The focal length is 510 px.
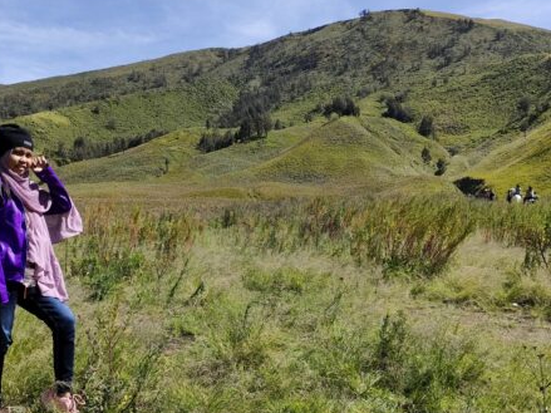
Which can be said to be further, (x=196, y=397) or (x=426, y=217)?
(x=426, y=217)

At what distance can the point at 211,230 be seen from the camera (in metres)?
12.1

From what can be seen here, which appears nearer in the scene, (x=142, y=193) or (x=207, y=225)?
(x=207, y=225)

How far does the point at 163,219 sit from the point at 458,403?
28.3 feet

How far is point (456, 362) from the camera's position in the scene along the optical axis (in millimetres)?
3983

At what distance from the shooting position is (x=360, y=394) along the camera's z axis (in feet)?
11.9

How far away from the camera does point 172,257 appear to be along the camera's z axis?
7761 mm

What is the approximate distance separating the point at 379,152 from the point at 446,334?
54.3m

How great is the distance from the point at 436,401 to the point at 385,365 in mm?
669

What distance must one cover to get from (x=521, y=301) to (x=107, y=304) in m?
5.07

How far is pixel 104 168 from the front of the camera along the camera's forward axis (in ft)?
215

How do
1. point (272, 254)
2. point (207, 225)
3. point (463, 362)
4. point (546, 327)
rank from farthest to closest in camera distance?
point (207, 225)
point (272, 254)
point (546, 327)
point (463, 362)

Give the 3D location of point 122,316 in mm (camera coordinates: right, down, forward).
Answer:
(-1613, 1162, 5265)

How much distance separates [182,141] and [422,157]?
3486cm

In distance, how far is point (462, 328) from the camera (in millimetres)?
5378

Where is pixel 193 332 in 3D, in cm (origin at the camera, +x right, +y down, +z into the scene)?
(-79, 121, 486)

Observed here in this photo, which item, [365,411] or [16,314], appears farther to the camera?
[16,314]

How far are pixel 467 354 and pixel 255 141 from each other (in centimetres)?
6466

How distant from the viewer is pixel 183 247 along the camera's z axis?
28.2ft

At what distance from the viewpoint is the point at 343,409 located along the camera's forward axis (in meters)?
3.30

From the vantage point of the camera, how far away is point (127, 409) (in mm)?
3128

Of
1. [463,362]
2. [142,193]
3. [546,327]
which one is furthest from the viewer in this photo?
[142,193]

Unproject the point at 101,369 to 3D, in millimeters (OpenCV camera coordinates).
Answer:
(-1200, 1121, 3423)
